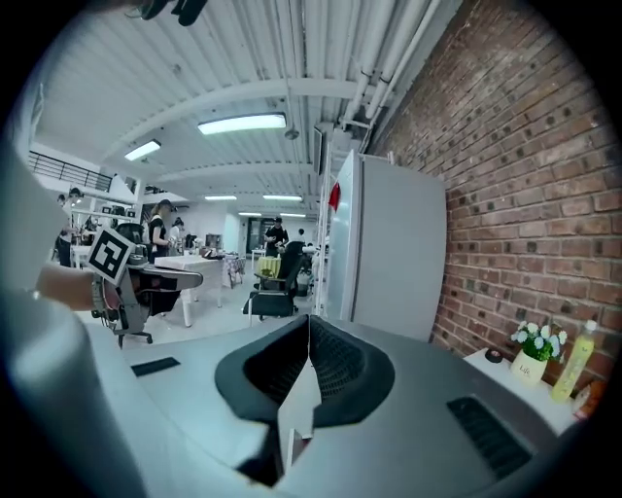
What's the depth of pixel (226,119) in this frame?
4.1 ft
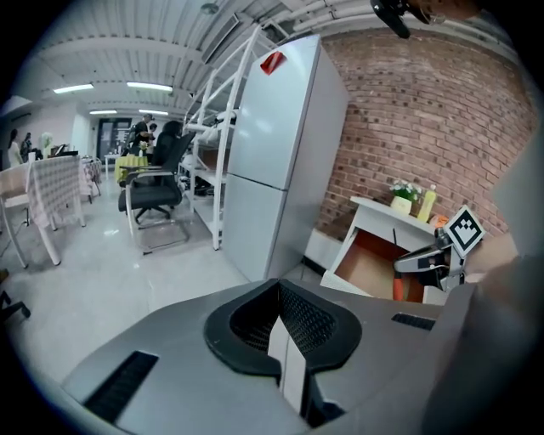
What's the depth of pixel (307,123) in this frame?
1.6 ft
